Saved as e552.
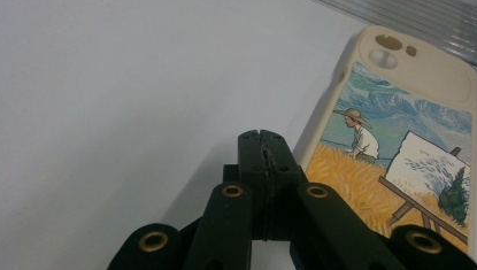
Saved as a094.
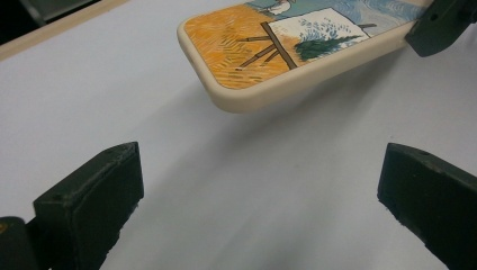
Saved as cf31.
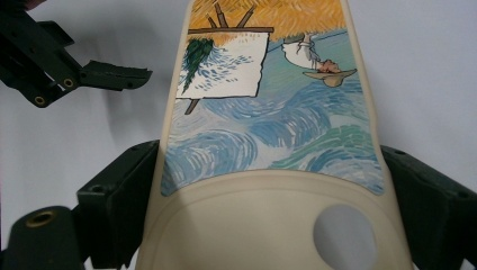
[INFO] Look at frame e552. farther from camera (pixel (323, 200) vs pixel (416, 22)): Pixel (416, 22)
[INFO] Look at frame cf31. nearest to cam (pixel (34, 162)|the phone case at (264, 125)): The phone case at (264, 125)
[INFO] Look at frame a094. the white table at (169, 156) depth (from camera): 178 mm
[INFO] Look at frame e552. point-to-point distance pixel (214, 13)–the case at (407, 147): 152 mm
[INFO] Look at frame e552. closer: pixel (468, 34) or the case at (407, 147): The case at (407, 147)
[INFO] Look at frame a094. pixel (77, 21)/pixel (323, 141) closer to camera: Pixel (323, 141)
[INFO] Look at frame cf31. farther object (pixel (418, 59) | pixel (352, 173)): Pixel (418, 59)
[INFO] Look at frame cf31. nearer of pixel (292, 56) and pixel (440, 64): Pixel (292, 56)
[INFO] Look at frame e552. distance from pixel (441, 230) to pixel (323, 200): 79 mm
